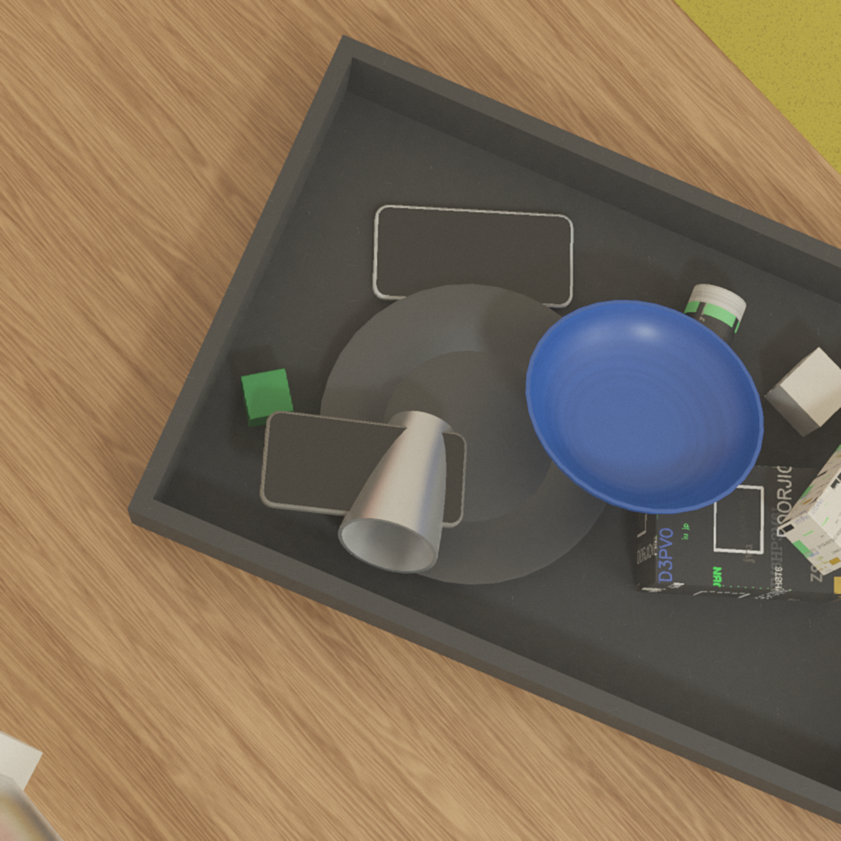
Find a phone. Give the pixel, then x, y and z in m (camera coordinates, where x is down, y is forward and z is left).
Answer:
(340,462), at (0.031, 1.398, 0.059)

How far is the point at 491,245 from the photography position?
1.504 meters

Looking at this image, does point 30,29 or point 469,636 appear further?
point 30,29

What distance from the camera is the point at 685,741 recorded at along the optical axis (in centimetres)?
138.1

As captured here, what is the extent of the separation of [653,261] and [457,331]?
17.3 centimetres

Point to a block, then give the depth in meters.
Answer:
[265, 395], 1.436 meters

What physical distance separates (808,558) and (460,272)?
34.9cm

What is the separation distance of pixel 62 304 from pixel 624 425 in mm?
442

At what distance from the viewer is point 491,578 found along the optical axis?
1443 millimetres

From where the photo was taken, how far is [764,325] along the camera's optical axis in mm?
1523

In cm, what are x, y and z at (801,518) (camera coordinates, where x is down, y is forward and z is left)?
(7.0, 136.6, -27.4)

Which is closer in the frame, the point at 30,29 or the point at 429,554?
the point at 429,554

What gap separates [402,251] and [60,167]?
276 millimetres

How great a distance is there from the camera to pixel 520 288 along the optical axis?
1.500 meters

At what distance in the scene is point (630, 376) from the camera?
145.5cm

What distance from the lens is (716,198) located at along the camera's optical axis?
1.463 metres

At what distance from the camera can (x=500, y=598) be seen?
1459 mm

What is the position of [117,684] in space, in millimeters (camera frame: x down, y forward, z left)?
(197, 1420, 226)

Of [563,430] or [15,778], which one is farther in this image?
[563,430]
